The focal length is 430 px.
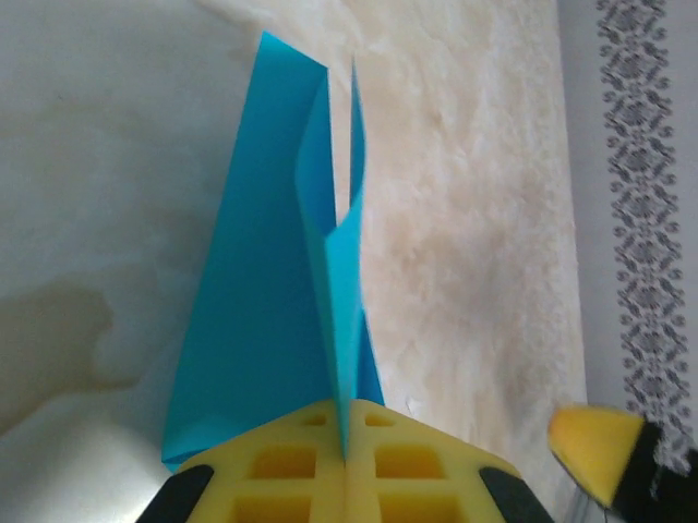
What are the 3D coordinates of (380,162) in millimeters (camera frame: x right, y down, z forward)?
(17, -45, 191)

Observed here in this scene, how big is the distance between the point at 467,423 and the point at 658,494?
0.12 metres

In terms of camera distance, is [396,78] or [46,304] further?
[396,78]

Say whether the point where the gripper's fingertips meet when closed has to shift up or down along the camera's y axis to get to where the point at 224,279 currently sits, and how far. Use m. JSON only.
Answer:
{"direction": "up", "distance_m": 0.030}

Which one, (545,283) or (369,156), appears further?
(545,283)

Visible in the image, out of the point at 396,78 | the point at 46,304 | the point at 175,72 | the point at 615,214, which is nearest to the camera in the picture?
the point at 46,304

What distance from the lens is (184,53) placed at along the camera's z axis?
116mm

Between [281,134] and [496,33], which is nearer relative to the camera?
[281,134]

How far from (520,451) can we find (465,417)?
11.5cm

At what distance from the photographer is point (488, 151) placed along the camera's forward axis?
0.30 metres

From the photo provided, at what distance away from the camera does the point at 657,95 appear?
1.730ft

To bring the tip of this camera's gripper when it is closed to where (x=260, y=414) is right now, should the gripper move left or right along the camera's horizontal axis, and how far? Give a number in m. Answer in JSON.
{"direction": "left", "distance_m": 0.023}

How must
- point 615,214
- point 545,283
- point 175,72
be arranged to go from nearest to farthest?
point 175,72
point 545,283
point 615,214

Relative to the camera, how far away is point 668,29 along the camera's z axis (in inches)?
20.34

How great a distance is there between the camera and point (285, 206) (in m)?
0.13

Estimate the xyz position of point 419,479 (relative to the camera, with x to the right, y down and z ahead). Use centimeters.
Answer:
(1.1, 3.1, 6.1)

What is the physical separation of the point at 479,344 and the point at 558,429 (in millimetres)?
66

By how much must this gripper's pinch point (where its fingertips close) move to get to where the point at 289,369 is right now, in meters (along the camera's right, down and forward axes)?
(-0.016, -0.004, 0.029)

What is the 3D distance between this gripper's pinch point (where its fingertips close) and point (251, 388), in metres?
0.04

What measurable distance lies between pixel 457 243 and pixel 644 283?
1.455 feet

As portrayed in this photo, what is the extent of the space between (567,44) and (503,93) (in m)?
0.34

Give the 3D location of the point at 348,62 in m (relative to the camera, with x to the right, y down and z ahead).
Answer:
(0.003, -0.084, 0.176)

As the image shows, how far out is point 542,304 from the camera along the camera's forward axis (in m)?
0.40

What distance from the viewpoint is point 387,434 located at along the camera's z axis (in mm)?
75

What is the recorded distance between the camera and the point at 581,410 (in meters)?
0.26

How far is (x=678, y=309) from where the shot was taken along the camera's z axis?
1.747 feet

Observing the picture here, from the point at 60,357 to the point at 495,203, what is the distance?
0.933 feet
